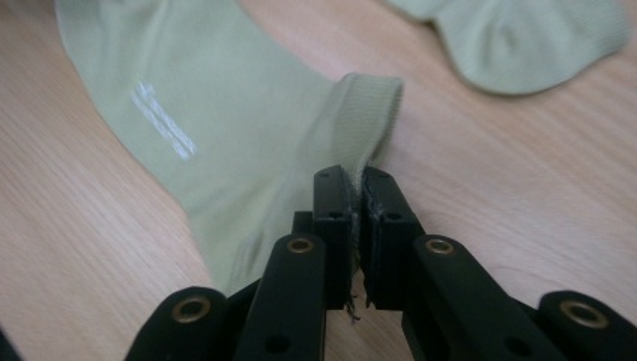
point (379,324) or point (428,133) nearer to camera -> The nearer to the camera, of point (379,324) and point (428,133), is point (379,324).
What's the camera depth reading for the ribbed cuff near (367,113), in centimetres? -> The ribbed cuff near (367,113) has a depth from the camera of 10.3 cm.
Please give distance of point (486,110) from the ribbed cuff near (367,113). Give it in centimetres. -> The direct distance between point (486,110) and the ribbed cuff near (367,113) works out to 6.1 cm.
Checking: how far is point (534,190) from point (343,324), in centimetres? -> The distance of point (534,190) from point (343,324) is about 8.5 cm.
